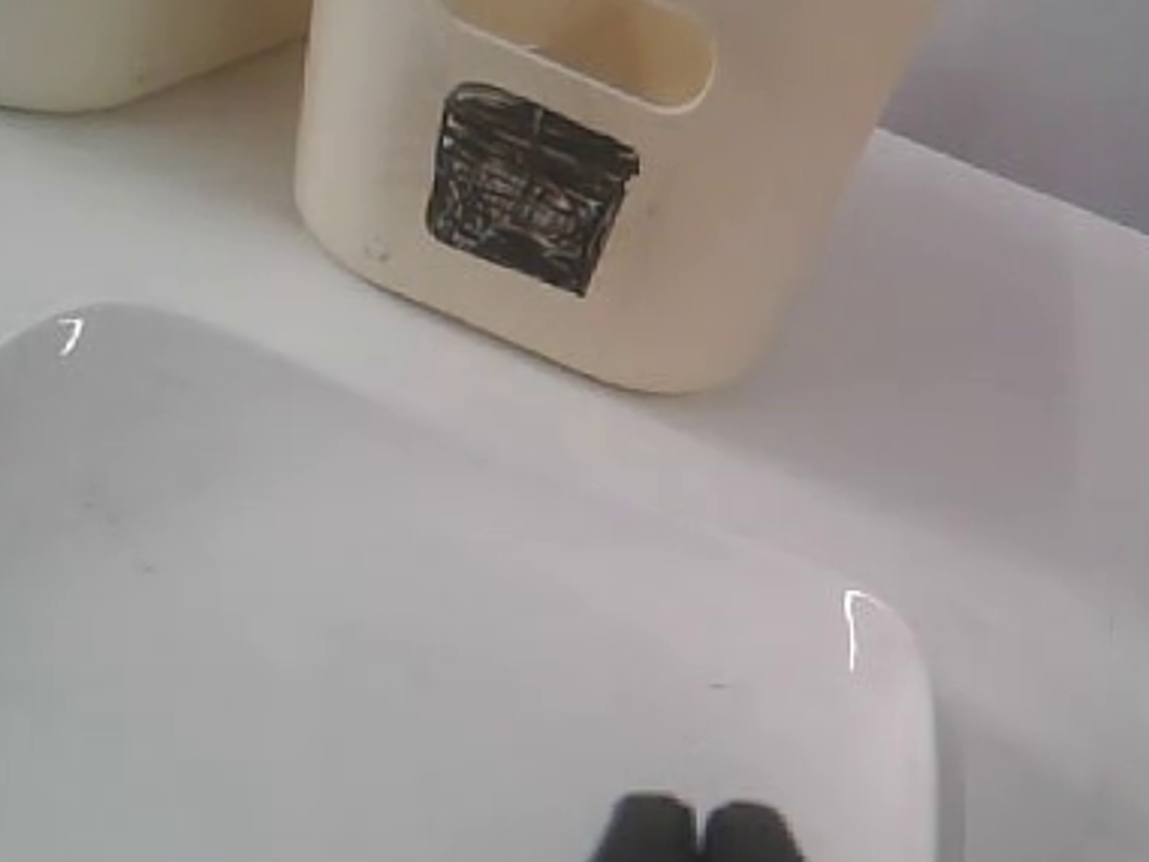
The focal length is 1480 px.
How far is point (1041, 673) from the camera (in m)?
0.432
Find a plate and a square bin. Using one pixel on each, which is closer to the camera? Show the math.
Plate: pixel (197, 748), depth ≈ 31.5 cm
Square bin: pixel (613, 119), depth ≈ 40.6 cm
Compare the depths: 31.5 < 40.6
Closer: plate
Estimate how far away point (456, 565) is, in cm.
38.5
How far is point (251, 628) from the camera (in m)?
0.345
